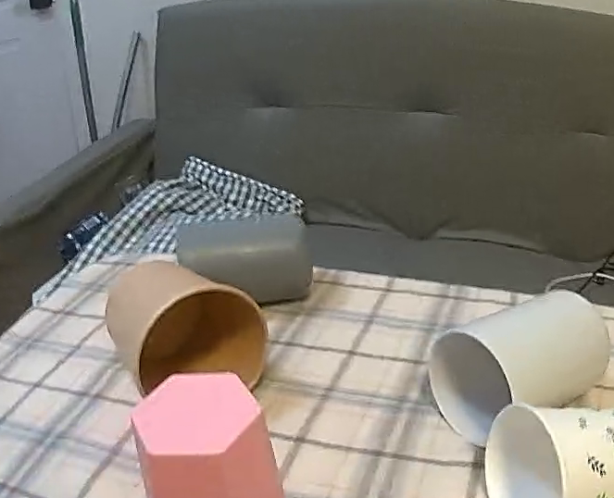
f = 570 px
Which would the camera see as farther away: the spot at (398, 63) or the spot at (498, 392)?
the spot at (398, 63)
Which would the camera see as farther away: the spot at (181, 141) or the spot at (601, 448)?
the spot at (181, 141)
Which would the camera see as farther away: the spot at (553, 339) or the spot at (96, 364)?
the spot at (96, 364)
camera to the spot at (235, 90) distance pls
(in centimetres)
111.1 cm
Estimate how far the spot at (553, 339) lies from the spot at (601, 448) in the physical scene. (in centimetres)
8.6 cm
